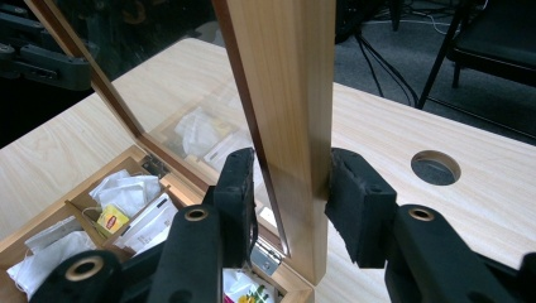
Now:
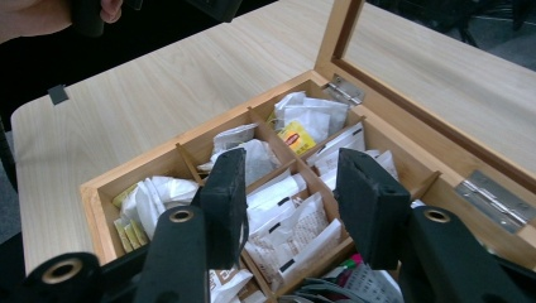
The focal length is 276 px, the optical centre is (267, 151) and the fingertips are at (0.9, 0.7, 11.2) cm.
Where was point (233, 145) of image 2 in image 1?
[50, 243]
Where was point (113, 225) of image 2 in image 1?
out of view
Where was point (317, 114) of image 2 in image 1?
[131, 192]
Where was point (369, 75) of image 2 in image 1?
[163, 149]
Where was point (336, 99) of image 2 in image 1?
[151, 171]
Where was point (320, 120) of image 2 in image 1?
[134, 197]
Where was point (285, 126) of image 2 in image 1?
[102, 212]
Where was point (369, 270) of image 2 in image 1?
out of view
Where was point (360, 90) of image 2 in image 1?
[164, 161]
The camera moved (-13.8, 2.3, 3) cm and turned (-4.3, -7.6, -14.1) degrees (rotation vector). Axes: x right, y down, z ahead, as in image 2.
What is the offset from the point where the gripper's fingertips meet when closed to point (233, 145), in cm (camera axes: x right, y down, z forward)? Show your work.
In image 1: (50, 243)
Lens distortion: small
With the camera's turn undone = (50, 243) rotated by (4.3, 7.6, 14.1) degrees = (95, 168)
Parallax in x = 95 − 233 = -138 px
Pixels from centre = 95 − 267 = -172 px
Depth = (focal length × move right − pixels from centre × move ahead) / parallax = (276 × (-13.8) − (-172) × 3) / (-138) = (-3808.8 − (-516)) / (-138) = -3292.8 / (-138) = 23.9 cm
Right of the camera = (x − centre x) × depth / focal length = (233 − 267) × 23.9 / 276 = -2.9 cm
Down from the camera = (y − centre y) × depth / focal length = (145 − 151) × 23.9 / 276 = -0.5 cm
From the fingertips = (right, down, depth) − fingertips = (-2.9, -0.5, 23.9) − (0.9, 0.7, 11.2) = (-3.8, -1.2, 12.7) cm
Between the fingers? no
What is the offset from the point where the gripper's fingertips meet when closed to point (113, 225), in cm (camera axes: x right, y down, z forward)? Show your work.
In image 1: out of view, so can't triangulate
Depth ≈ 19.6 cm
Right of the camera ≈ -11.1 cm
Down from the camera ≈ 5.3 cm
From the fingertips = (right, down, depth) − fingertips = (-11.1, 5.3, 19.6) − (0.9, 0.7, 11.2) = (-12.0, 4.6, 8.4) cm
Between the fingers? no
